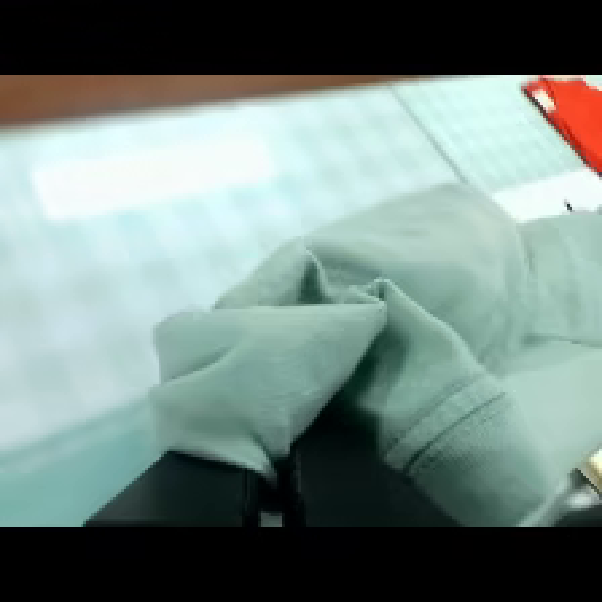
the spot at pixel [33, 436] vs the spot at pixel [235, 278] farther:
the spot at pixel [235, 278]
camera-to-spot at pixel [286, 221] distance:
79 cm
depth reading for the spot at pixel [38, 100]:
73 cm
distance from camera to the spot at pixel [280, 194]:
81 cm
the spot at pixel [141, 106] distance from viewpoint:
79 cm
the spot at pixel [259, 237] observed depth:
76 cm
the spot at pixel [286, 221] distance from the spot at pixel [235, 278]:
12 cm
